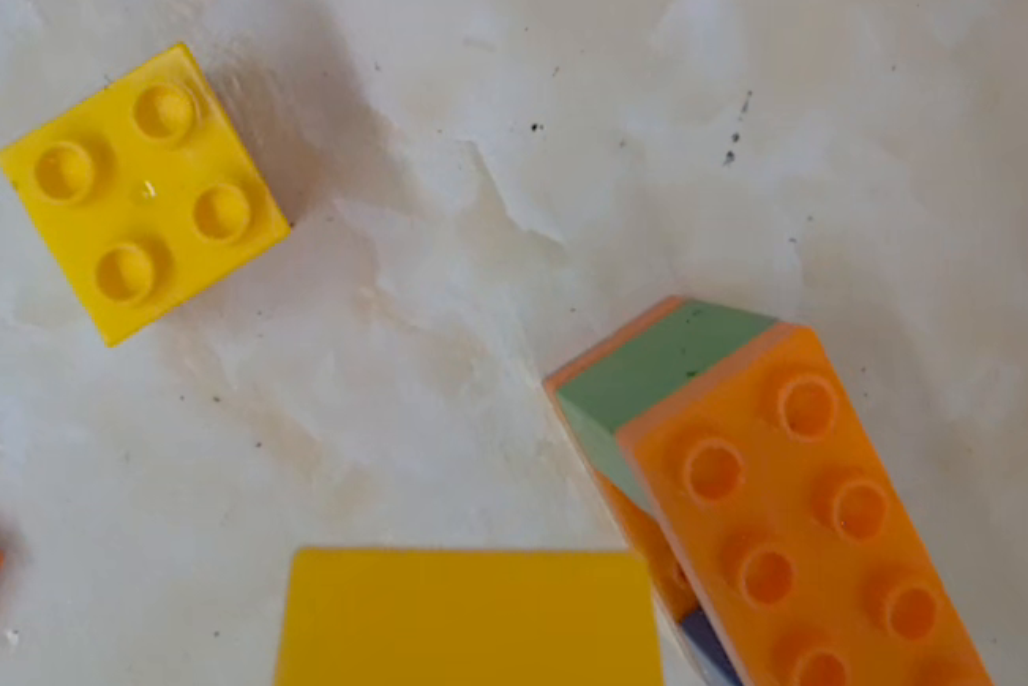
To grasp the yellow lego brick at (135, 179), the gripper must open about 32 mm.
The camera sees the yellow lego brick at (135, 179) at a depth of 158 mm.
